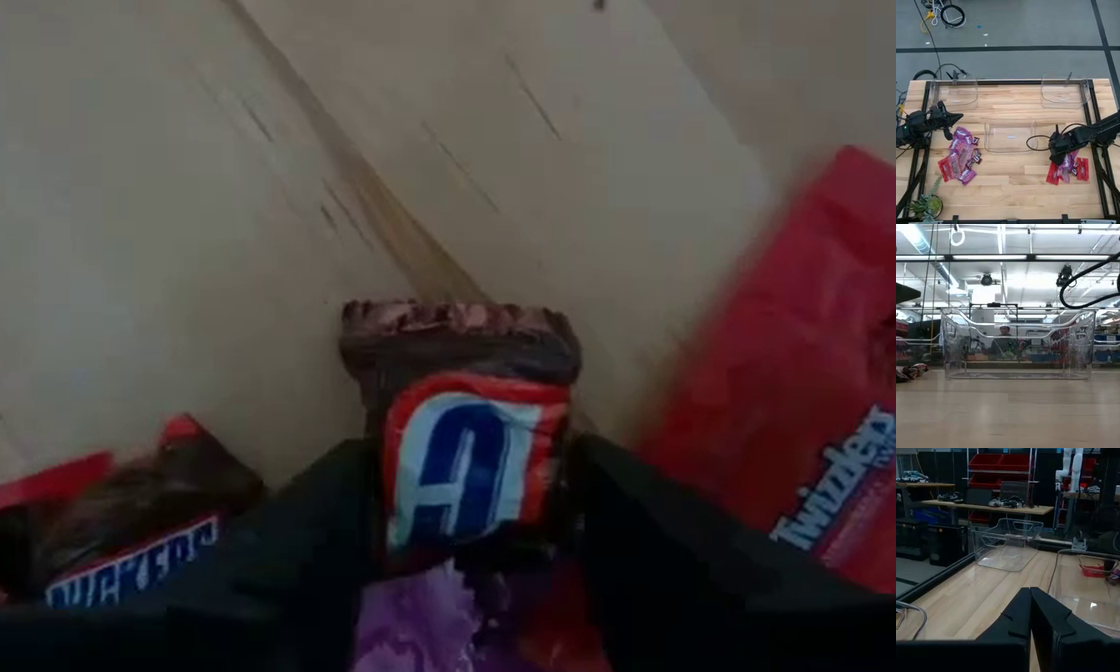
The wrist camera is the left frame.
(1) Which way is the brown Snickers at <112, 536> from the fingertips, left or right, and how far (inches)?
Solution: left by 2in
